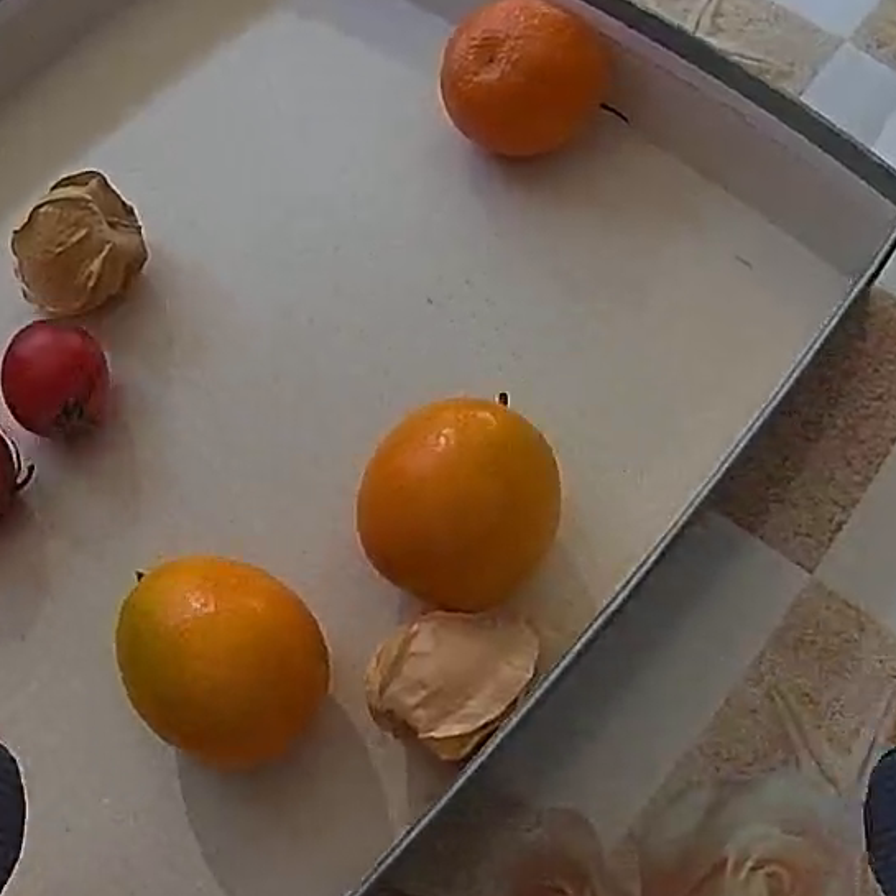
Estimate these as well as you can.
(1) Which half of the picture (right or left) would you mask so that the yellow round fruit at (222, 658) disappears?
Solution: left
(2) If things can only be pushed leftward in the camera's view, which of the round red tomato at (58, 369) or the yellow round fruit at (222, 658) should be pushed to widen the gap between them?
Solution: the round red tomato
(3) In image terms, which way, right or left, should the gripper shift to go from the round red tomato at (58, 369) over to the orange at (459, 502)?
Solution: right
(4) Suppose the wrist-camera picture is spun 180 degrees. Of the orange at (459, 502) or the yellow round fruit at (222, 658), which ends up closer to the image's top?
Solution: the yellow round fruit
